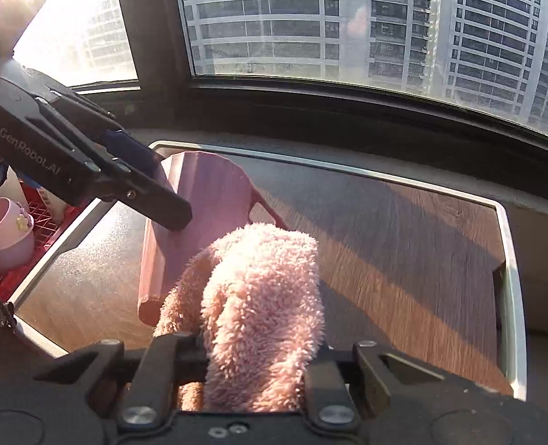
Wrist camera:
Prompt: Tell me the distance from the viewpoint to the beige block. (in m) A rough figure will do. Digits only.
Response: Not in the image.

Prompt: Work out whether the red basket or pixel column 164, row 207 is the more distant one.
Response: red basket

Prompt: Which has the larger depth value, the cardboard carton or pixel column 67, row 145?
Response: Not in the image.

